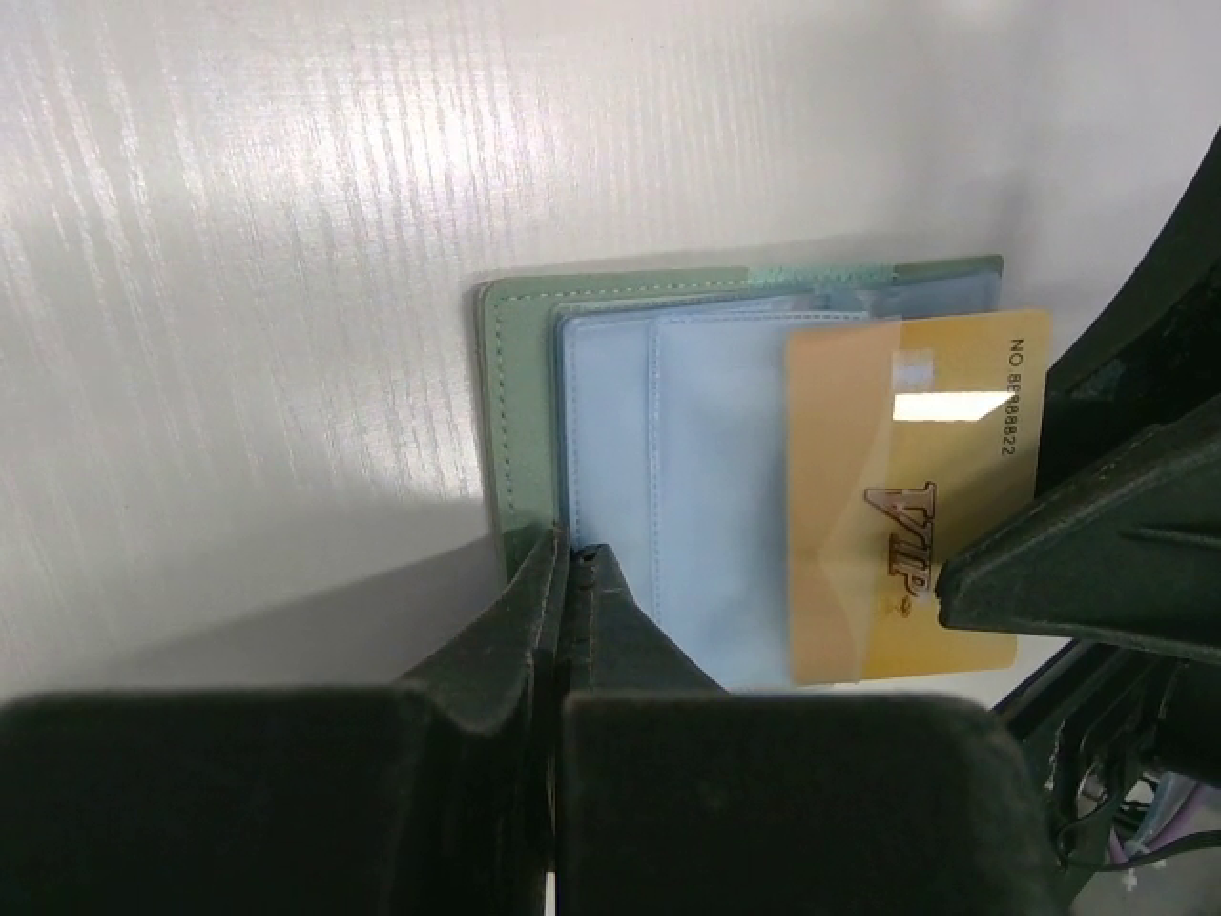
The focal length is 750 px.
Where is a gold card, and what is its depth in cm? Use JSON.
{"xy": [912, 415], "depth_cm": 15.1}
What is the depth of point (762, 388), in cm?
15.6
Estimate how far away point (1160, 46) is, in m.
0.282
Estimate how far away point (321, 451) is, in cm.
12.3
